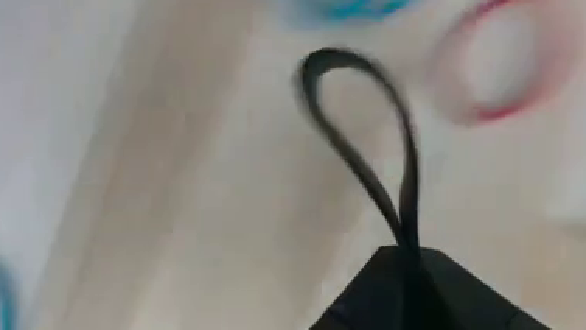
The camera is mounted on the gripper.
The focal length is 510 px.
Question: How much is the distance from the surface at (488, 206) to the surface at (533, 179)?
Answer: 0.015 meters

Question: Depth estimate for the surface at (488, 206), please.
Answer: 0.133 meters

Question: Please report the distance between the lens and the surface at (476, 173).
Answer: 0.133 meters

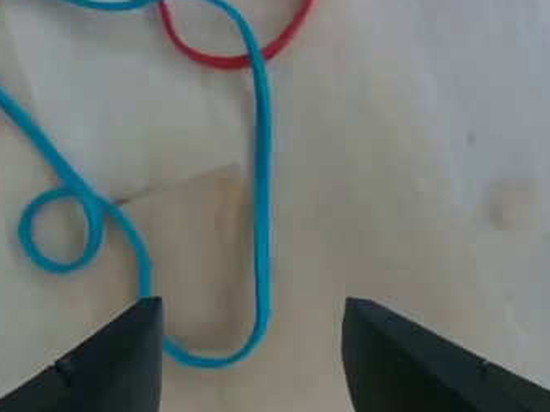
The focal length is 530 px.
Question: How much is the distance from the surface at (71, 167) to the surface at (470, 401)?
Answer: 0.101 meters

Question: Depth estimate for the surface at (71, 167), please.
Answer: 0.127 meters

Question: Please report the distance between the lens and the surface at (210, 190).
Answer: 0.128 meters

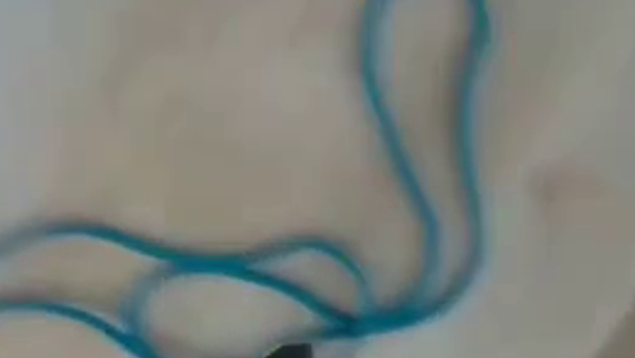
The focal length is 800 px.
Question: How much is the distance from the surface at (467, 202) to the surface at (547, 60)?
Answer: 0.038 meters

Question: Depth estimate for the surface at (285, 334), please.
Answer: 0.194 meters

Question: Please report the distance between the lens and the surface at (467, 202).
Answer: 0.186 meters

